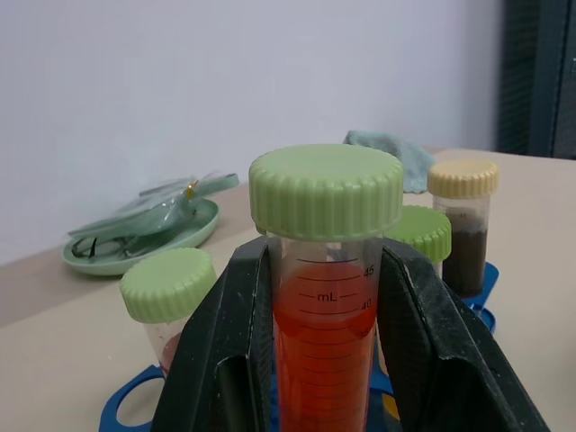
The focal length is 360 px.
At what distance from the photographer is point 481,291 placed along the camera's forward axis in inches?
8.00

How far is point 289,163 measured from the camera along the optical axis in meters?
0.076

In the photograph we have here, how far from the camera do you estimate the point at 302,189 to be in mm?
66

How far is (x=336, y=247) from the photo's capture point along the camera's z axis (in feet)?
0.236

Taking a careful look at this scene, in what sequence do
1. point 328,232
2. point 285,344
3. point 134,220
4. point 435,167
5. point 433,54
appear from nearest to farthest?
point 328,232 → point 285,344 → point 435,167 → point 134,220 → point 433,54

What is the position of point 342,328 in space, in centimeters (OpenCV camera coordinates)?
(1.3, 2.5, 8.1)

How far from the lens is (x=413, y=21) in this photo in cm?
78.4

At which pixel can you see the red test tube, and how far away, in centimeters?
[324, 333], 8.2 centimeters

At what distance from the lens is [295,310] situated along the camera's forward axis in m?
0.082

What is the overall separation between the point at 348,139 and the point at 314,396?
0.518 metres

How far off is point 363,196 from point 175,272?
0.092 meters

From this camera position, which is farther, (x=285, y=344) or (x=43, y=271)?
(x=43, y=271)

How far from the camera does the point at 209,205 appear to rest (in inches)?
18.39

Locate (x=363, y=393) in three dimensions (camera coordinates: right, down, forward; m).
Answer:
(0.021, 0.047, 0.095)

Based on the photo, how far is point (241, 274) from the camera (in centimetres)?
7.6

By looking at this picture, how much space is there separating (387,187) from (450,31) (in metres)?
0.983

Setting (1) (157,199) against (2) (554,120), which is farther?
(2) (554,120)

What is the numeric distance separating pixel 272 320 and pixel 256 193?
0.104ft
